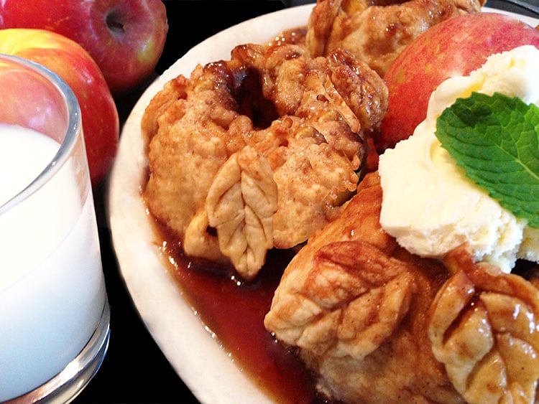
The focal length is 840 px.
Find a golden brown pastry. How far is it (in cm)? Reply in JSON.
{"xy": [259, 148], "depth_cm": 30.6}
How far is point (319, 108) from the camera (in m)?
0.312
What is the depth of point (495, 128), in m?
0.264
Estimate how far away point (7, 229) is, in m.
0.241
